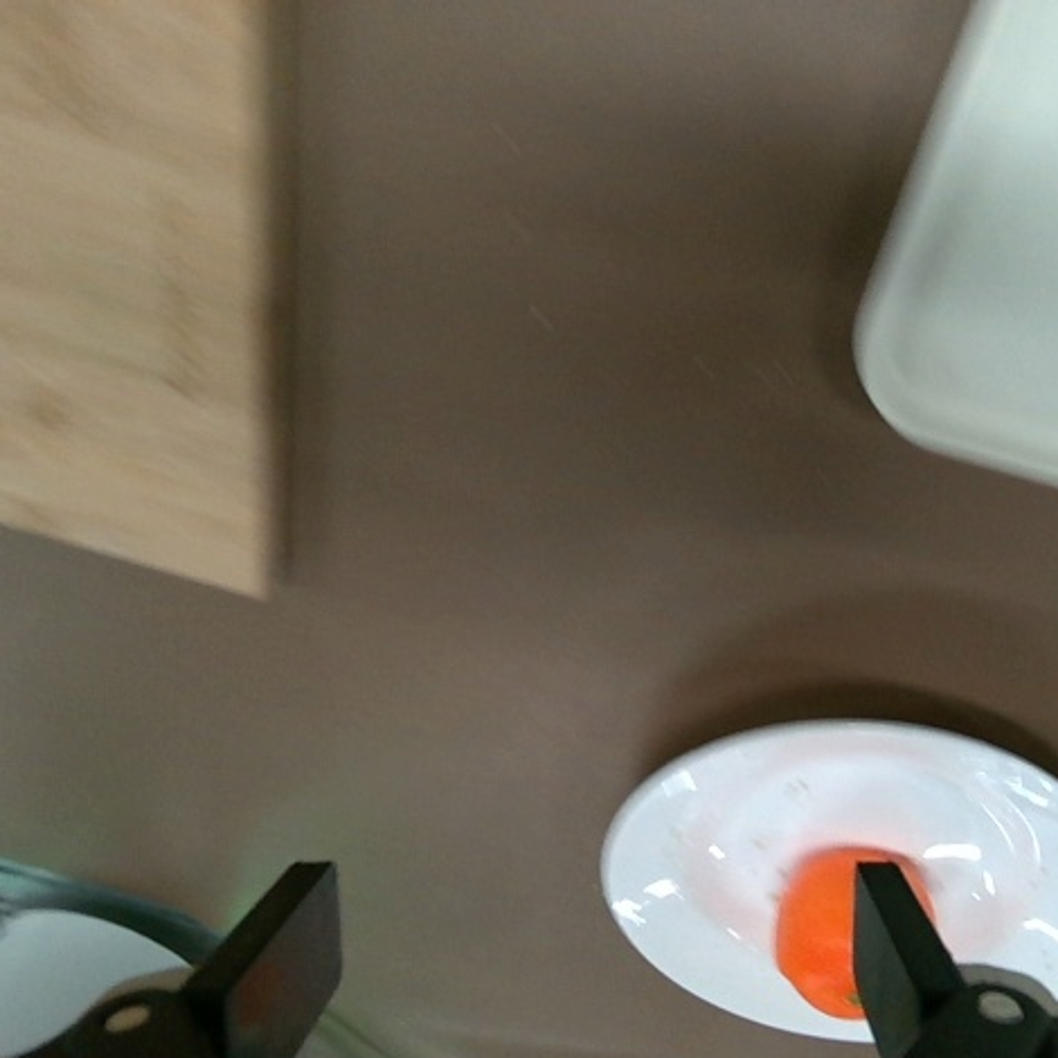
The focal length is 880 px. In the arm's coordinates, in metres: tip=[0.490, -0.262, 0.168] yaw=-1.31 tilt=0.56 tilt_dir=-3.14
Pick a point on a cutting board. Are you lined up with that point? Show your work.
Cutting board: at (102, 417)
Spot straight below the gripper: (696, 436)
Error right in the image: about -0.218 m
Error up in the image: about 0.003 m
Image right, in the arm's axes = (cos(yaw), sin(yaw)) = (cos(-1.31), sin(-1.31)) = (0.258, -0.966)
Image up, in the arm's axes = (-sin(yaw), cos(yaw)) = (0.966, 0.258)
Move = error right * image right + error up * image up = -0.218 * (0.258, -0.966) + 0.003 * (0.966, 0.258) = (-0.053, 0.211) m
New position = tip + move = (0.490, -0.262) + (-0.053, 0.211) = (0.437, -0.051) m
Distance to move = sqrt((-0.053)^2 + 0.211^2) = 0.218 m
Lined up (within 0.02 m)? 0.218 >= 0.02, so no
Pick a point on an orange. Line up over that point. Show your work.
Orange: at (813, 917)
Spot straight below the gripper: (696, 436)
Error right in the image: about 0.058 m
Error up in the image: about -0.203 m
Image right, in the arm's axes = (cos(yaw), sin(yaw)) = (cos(-1.31), sin(-1.31)) = (0.258, -0.966)
Image up, in the arm's axes = (-sin(yaw), cos(yaw)) = (0.966, 0.258)
Move = error right * image right + error up * image up = 0.058 * (0.258, -0.966) + (-0.203) * (0.966, 0.258) = (-0.181, -0.108) m
New position = tip + move = (0.490, -0.262) + (-0.181, -0.108) = (0.309, -0.370) m
Distance to move = sqrt((-0.181)^2 + (-0.108)^2) = 0.211 m
Already lined up (within 0.02 m)? 0.211 >= 0.02, so no
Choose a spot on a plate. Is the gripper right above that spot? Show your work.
Plate: at (1023, 867)
Spot straight below the gripper: (696, 436)
Error right in the image: about 0.151 m
Error up in the image: about -0.200 m
Image right, in the arm's axes = (cos(yaw), sin(yaw)) = (cos(-1.31), sin(-1.31)) = (0.258, -0.966)
Image up, in the arm's axes = (-sin(yaw), cos(yaw)) = (0.966, 0.258)
Move = error right * image right + error up * image up = 0.151 * (0.258, -0.966) + (-0.200) * (0.966, 0.258) = (-0.154, -0.197) m
New position = tip + move = (0.490, -0.262) + (-0.154, -0.197) = (0.336, -0.459) m
Distance to move = sqrt((-0.154)^2 + (-0.197)^2) = 0.250 m
Lined up (within 0.02 m)? 0.250 >= 0.02, so no
